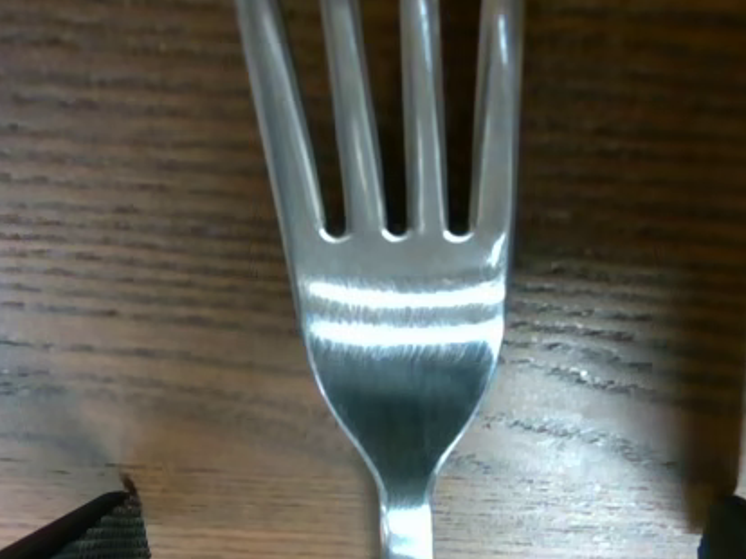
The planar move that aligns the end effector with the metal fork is 0.002 meters left and 0.043 meters up.
